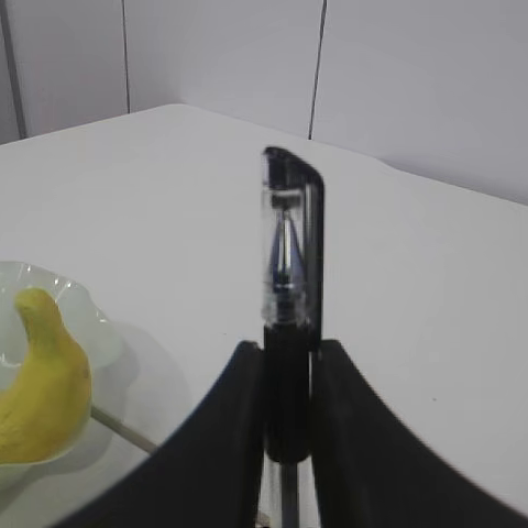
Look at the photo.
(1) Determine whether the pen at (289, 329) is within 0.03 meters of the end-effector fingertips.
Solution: Yes
